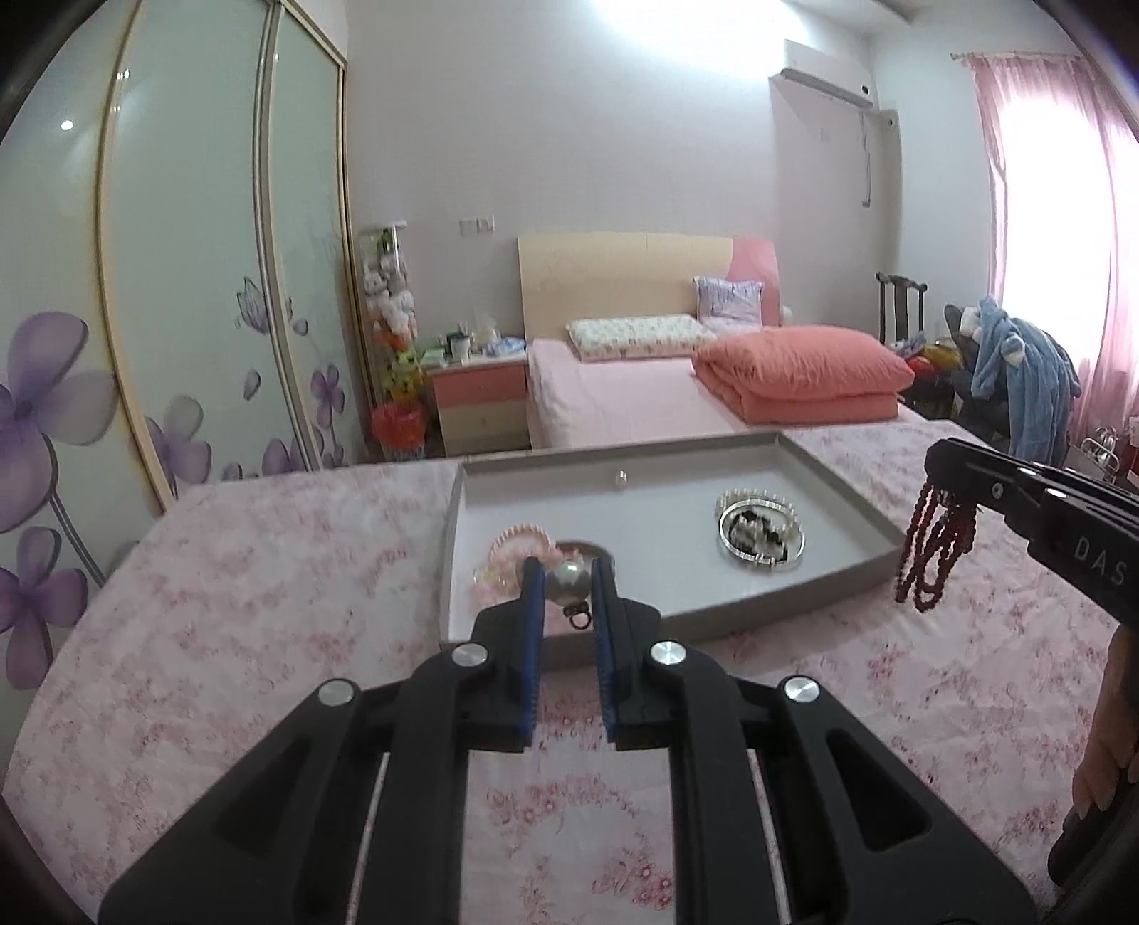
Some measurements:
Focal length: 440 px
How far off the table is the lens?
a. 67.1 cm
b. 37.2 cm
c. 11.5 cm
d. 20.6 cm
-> d
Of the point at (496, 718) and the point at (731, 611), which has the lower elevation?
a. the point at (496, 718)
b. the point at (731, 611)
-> b
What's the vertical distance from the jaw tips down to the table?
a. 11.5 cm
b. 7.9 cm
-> a
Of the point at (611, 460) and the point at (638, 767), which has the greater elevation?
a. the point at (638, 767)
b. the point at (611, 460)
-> b
